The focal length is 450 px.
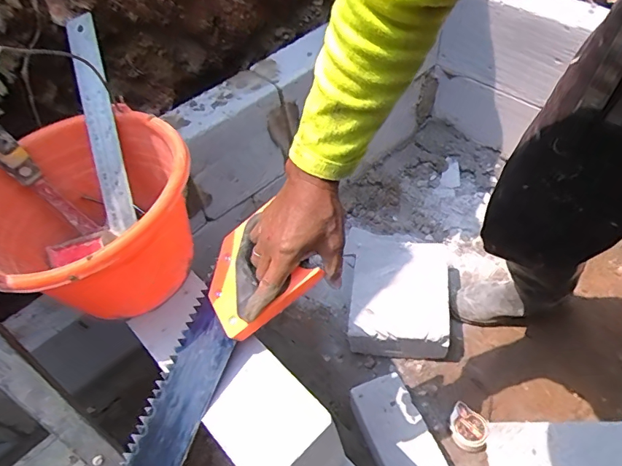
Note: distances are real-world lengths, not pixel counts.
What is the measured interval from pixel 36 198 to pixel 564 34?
994 mm

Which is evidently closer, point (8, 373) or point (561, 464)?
point (561, 464)

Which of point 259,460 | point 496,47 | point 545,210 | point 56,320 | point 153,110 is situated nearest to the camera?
point 259,460

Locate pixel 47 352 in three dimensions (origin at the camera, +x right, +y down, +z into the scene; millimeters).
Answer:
(-475, 215, 827)

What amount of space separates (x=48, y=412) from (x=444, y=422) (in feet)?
2.184

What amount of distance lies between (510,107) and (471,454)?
809 millimetres

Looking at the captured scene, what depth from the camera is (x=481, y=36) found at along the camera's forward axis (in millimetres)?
1053

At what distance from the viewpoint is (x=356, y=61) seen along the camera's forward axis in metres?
0.388

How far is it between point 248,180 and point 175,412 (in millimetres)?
548

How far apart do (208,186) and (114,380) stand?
0.461 m

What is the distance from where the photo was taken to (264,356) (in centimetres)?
51.1

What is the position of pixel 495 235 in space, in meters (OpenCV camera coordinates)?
(0.260, 0.004, 0.622)

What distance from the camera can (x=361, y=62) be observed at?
0.388m

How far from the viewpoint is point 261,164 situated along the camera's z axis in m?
0.947

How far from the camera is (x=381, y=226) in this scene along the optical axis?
1212 millimetres

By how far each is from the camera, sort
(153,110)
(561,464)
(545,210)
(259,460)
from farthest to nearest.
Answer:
1. (153,110)
2. (545,210)
3. (259,460)
4. (561,464)

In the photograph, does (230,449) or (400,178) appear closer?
(230,449)

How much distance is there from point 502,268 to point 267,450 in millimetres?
801

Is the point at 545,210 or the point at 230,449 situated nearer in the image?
the point at 230,449

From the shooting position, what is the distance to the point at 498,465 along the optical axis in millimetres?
320

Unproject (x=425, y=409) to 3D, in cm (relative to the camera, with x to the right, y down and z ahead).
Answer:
(22.7, 35.0, 88.1)

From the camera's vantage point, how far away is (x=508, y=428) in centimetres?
32.5

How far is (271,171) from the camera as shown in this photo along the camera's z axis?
38.57 inches
